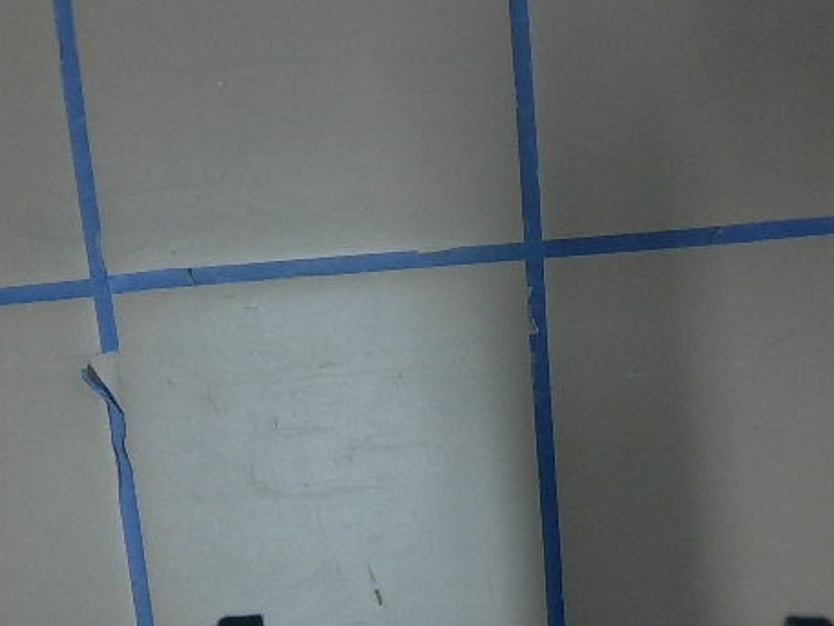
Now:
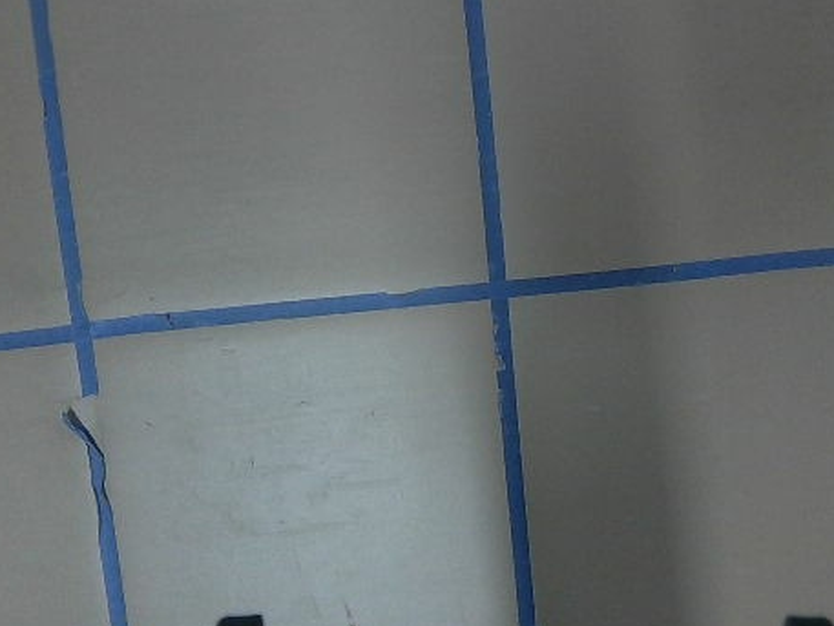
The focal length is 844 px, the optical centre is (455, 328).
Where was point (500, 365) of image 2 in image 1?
[533, 329]
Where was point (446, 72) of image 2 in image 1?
[484, 17]
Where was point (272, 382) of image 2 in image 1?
[297, 341]
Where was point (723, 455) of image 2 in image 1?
[762, 425]
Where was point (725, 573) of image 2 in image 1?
[759, 546]
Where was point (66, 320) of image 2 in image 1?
[84, 273]
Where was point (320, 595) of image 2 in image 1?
[343, 559]
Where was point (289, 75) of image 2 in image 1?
[318, 19]
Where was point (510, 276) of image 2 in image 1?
[546, 236]
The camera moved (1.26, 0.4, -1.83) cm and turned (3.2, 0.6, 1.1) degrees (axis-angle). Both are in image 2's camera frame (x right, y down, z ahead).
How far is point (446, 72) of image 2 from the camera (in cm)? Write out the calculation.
In image 1: (484, 17)
Lens distortion: small
With the camera's turn undone = (484, 17) rotated by (-3.2, -0.6, -1.1) degrees = (469, 69)
Parallax in x = 469 - 446 = 23 px
Pixels from centre = 469 - 455 = 14 px
Depth = (focal length × move right - pixels from centre × move ahead) / parallax = (844 × 1.26 - 14 × (-1.83)) / 23 = (1063.44 - (-25.62)) / 23 = 1089.06 / 23 = 47.4 cm
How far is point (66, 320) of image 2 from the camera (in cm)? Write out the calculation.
In image 1: (84, 273)
Lens distortion: small
With the camera's turn undone = (84, 273) rotated by (-3.2, -0.6, -1.1) degrees = (74, 327)
Parallax in x = 74 - 66 = 8 px, too small to triangulate
Depth by eye ≈ 48.6 cm
